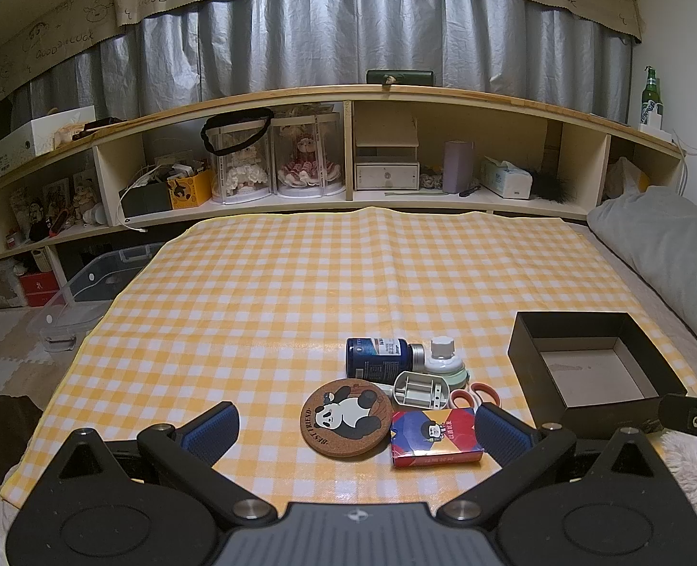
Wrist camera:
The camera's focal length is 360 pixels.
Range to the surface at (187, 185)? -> Its depth is about 0.868 m.
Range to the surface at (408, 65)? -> Its depth is about 0.918 m.
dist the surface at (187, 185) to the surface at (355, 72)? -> About 0.587 m, straight-line.
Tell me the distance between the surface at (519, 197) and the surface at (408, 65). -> Around 0.506 m.
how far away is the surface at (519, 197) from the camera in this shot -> 0.879 m, roughly.
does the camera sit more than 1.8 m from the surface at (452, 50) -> no
